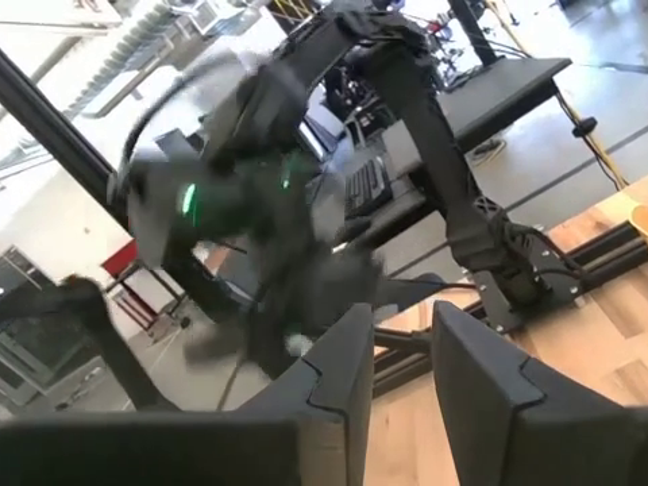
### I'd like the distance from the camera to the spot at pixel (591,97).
Depth: 311.0cm.

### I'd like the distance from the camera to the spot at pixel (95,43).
Depth: 412.1cm.

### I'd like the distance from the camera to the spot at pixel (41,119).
Depth: 53.8cm.

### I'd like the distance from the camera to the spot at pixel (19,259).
Depth: 463.4cm.

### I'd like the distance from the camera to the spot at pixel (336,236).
Depth: 112.0cm.

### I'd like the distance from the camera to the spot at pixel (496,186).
Depth: 299.9cm.

